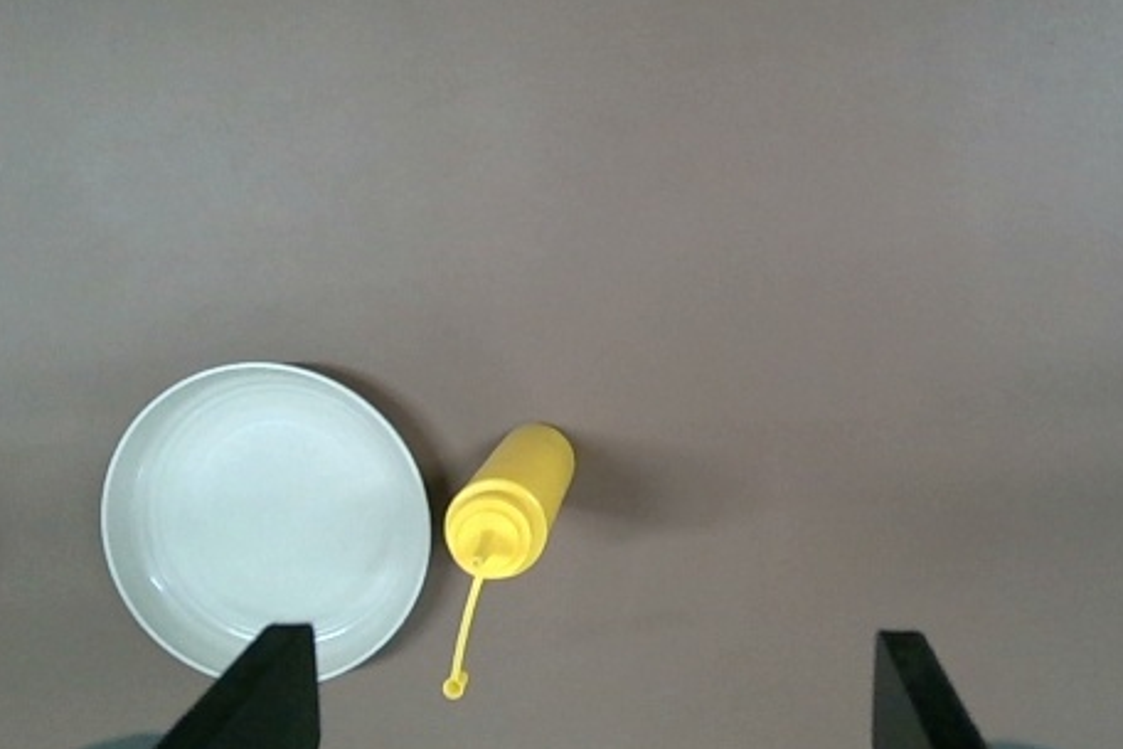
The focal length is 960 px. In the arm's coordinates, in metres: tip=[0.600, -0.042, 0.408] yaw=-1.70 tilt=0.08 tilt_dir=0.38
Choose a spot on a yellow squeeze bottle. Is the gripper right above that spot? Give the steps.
Yellow squeeze bottle: pixel (503, 511)
Going straight down, the gripper lands at: (668, 370)
Gap right in the image ~ -0.072 m
Gap up in the image ~ -0.046 m
Image right, in the arm's axes = (cos(yaw), sin(yaw)) = (cos(-1.70), sin(-1.70)) = (-0.129, -0.992)
Image up, in the arm's axes = (-sin(yaw), cos(yaw)) = (0.992, -0.129)
Move = gap right * image right + gap up * image up = -0.072 * (-0.129, -0.992) + (-0.046) * (0.992, -0.129) = (-0.036, 0.077) m
Target = tip + move = (0.600, -0.042) + (-0.036, 0.077) = (0.564, 0.035) m
Length of the move = sqrt((-0.036)**2 + 0.077**2) = 0.085 m
Lined up (within 0.02 m)? 0.085 >= 0.02, so no
